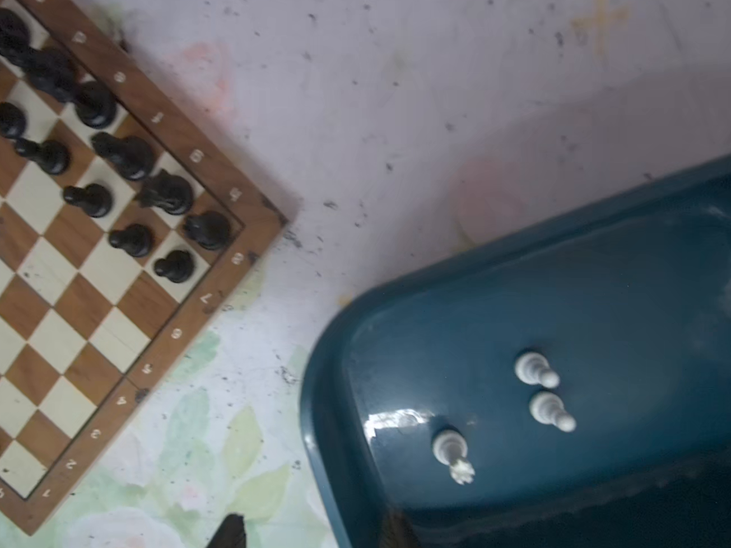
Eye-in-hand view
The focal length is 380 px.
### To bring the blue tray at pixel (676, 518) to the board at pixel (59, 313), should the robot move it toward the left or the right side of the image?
Left.

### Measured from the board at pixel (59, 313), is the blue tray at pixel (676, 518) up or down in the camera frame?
Down.

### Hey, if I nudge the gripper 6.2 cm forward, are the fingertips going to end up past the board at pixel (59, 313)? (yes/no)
No.

